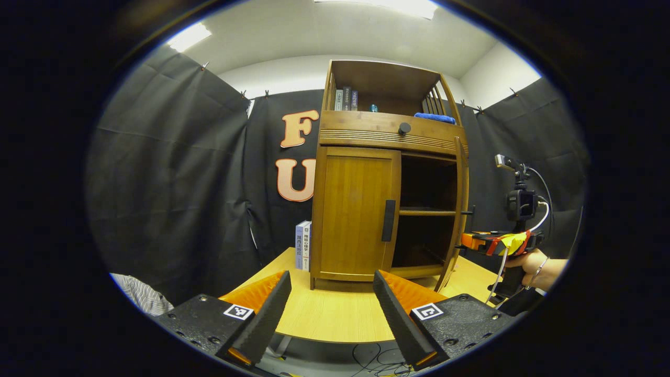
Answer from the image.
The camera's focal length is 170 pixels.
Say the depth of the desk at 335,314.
40 cm

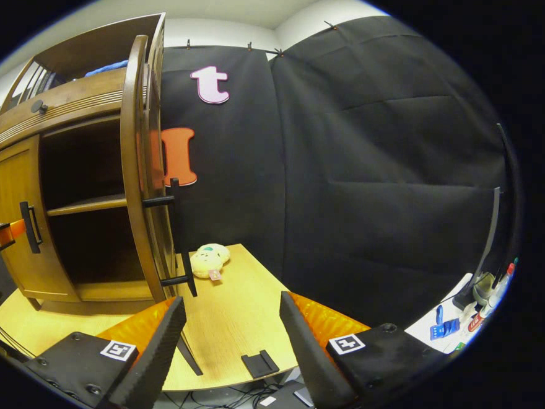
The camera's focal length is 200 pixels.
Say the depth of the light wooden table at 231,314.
47 cm

